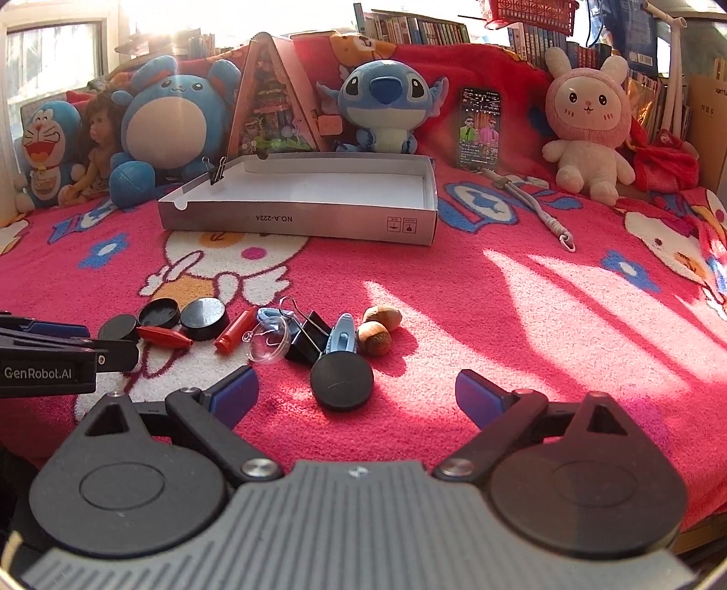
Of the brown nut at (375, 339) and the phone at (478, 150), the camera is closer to the brown nut.
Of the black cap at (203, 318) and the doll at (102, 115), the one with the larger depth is the doll.
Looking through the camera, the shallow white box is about 0.461 m away.
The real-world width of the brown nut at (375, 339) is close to 0.020 m.
